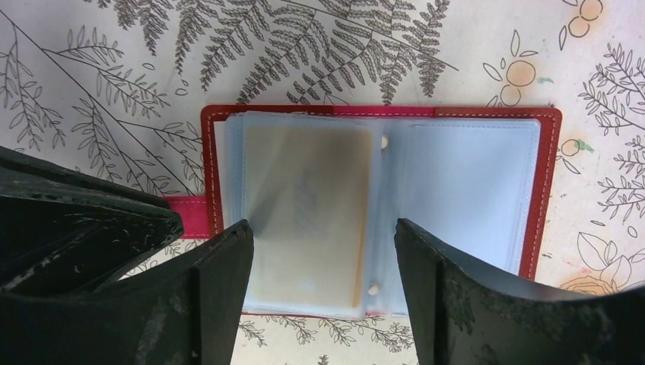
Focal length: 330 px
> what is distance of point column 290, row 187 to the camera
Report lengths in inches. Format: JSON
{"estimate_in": 5.6}
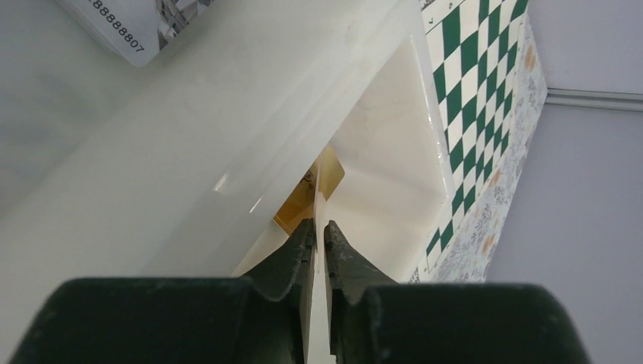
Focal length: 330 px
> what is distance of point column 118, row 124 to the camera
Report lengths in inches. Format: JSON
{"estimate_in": 4.5}
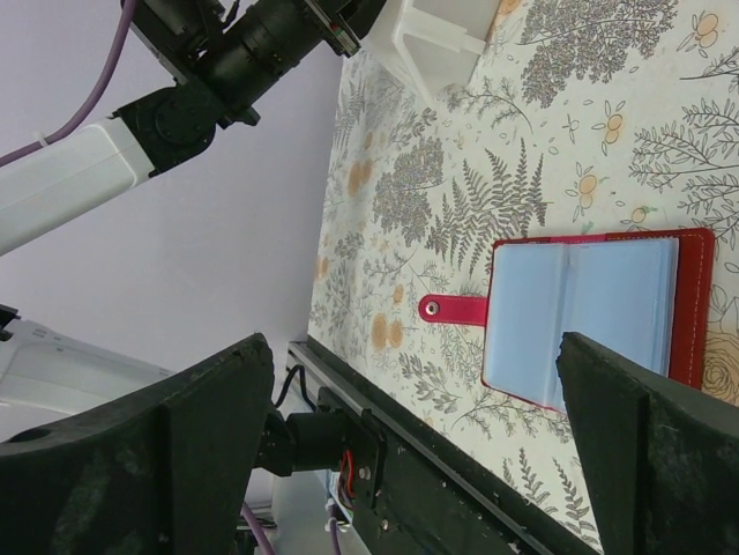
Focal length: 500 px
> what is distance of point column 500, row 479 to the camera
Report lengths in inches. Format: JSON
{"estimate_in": 13.0}
